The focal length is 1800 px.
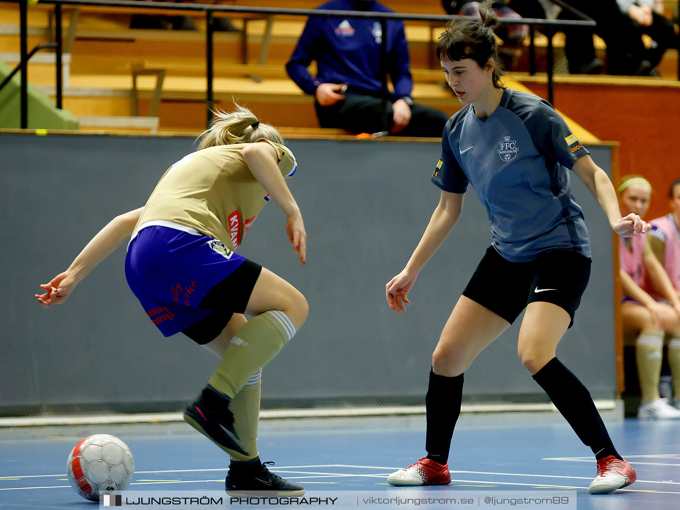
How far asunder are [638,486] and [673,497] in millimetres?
658

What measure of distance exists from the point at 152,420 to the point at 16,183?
1.87m

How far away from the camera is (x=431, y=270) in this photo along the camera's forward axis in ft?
44.4

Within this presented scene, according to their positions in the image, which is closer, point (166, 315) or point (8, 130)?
point (166, 315)

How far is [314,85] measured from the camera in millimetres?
14000

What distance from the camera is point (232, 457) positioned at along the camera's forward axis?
21.6 feet

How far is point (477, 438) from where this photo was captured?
37.1ft

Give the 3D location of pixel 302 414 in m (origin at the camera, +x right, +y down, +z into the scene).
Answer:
(-0.27, 1.15, 12.96)

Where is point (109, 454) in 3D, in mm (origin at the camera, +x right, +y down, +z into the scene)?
(-844, 732, 6604)

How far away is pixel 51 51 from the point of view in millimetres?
16137

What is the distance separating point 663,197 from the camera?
16.4m

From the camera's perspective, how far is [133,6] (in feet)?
41.0

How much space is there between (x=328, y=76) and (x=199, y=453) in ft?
16.0

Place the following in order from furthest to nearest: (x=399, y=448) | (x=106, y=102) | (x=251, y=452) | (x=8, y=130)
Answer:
(x=106, y=102), (x=8, y=130), (x=399, y=448), (x=251, y=452)

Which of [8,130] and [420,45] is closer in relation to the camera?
[8,130]

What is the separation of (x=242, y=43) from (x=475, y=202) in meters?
5.04

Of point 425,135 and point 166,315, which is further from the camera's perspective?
point 425,135

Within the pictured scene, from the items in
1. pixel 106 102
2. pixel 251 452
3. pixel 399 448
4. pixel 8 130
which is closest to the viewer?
pixel 251 452

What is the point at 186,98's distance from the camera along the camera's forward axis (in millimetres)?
15631

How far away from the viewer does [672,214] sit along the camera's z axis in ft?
48.8

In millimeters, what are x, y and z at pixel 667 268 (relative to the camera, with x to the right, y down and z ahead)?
(2703, 112, 14863)

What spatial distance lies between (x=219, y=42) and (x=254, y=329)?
1203 centimetres

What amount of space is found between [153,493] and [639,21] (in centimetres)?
1174
